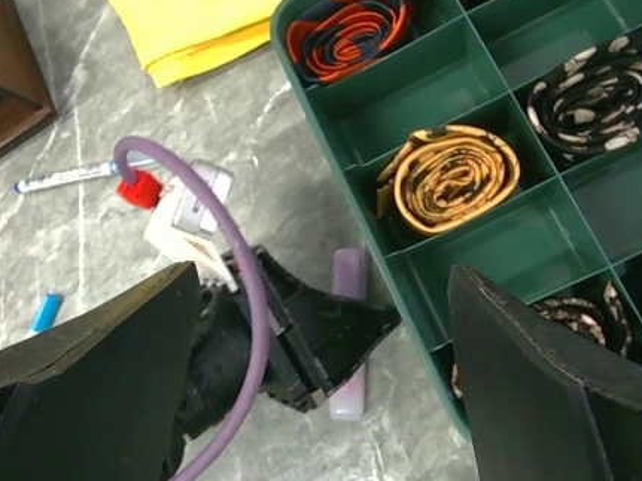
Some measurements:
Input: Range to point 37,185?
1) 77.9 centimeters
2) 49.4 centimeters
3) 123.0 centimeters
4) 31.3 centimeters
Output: 2
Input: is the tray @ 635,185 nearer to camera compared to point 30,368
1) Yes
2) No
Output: 2
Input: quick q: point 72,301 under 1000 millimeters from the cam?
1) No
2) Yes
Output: 2
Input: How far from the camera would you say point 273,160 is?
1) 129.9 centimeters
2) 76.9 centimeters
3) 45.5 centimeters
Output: 3
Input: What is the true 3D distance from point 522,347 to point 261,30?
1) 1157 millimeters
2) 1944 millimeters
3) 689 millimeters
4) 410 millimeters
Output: 4
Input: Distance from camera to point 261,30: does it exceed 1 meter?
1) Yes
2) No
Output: 2
